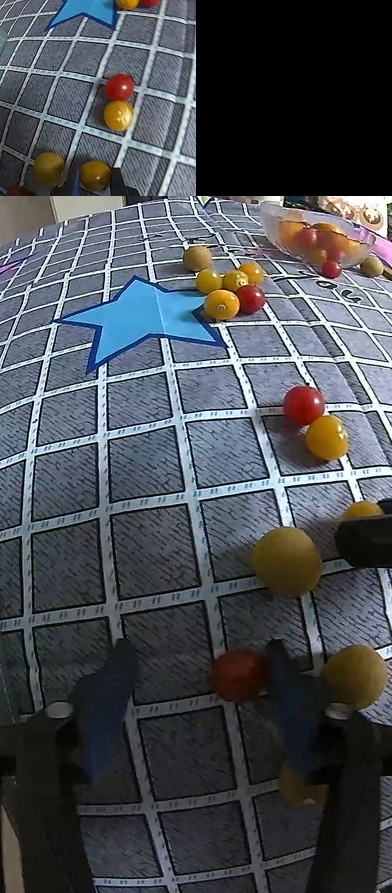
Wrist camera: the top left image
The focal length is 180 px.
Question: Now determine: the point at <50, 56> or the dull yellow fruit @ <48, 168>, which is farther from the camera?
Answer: The point at <50, 56>

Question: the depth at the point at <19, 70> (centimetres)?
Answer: 19.0 centimeters

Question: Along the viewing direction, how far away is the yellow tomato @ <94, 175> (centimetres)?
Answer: 11.1 centimeters

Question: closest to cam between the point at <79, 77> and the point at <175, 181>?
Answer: The point at <175, 181>

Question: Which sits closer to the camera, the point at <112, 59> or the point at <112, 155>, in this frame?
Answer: The point at <112, 155>

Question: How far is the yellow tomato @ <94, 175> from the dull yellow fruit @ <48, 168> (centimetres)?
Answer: 3.7 centimeters

